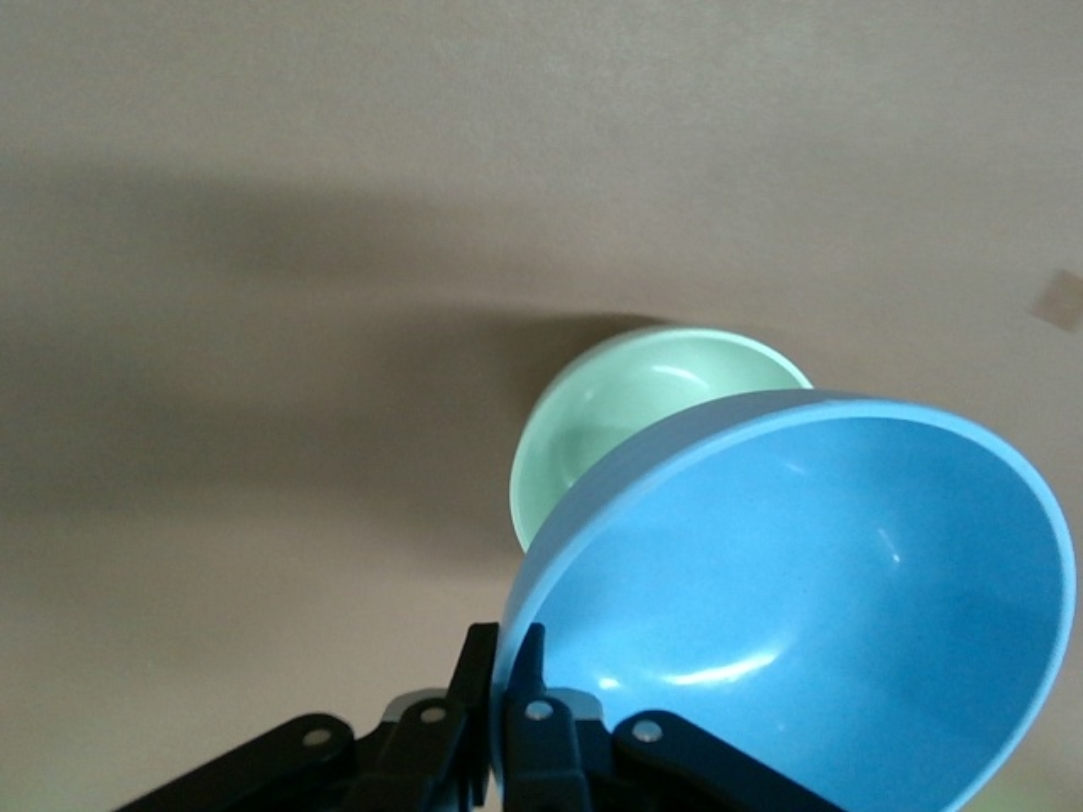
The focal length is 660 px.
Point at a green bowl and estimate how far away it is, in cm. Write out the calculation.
Location: (640, 376)
Edges: (512, 474), (752, 339)
Apparent span = √((752 - 512)² + (474 - 339)²) = 275 px
Actual span ≈ 11.4 cm
Depth = focal length · actual span / apparent span = 660 · 11.4 / 275 = 27.4 cm
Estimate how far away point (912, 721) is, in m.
0.166
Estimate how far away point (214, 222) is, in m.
0.260
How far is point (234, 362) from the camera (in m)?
0.284
